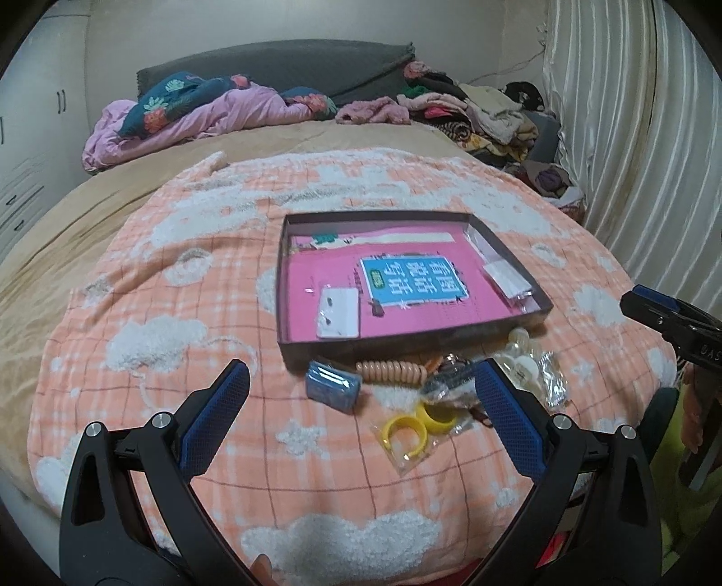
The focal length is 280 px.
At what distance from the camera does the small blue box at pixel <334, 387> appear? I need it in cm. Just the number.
20

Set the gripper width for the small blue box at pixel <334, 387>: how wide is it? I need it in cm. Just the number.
4

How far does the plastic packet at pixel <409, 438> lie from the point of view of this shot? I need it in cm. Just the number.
20

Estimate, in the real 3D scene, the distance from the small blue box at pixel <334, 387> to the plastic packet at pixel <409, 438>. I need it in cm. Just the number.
8

